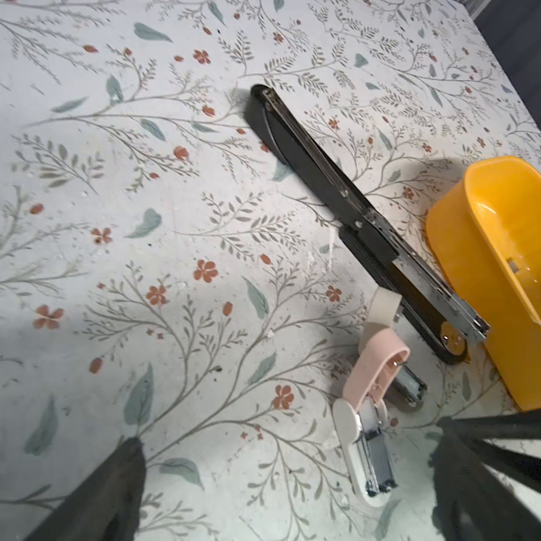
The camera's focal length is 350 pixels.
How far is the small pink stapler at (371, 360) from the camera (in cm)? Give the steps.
Physical size ≈ 13.2 cm
Edge pixels: (359, 496), (379, 287)
Size in the image = √((379 - 359)² + (496 - 287)²) = 210 px
Depth = focal length · physical size / size in the image = 350 · 13.2 / 210 = 22.0 cm
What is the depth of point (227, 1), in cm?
37.2
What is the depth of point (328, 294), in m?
0.282
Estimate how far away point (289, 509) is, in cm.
20.9
